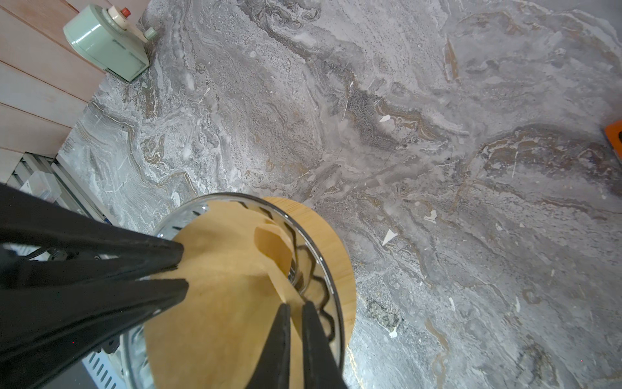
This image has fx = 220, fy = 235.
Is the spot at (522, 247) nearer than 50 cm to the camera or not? Yes.
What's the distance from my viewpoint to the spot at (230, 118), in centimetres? About 32.3 cm.
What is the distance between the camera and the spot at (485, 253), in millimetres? About 219 mm.
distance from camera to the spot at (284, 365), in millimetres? About 63 mm.
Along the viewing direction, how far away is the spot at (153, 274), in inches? About 4.4 in.
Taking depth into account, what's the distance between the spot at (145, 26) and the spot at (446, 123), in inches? About 20.6 in.
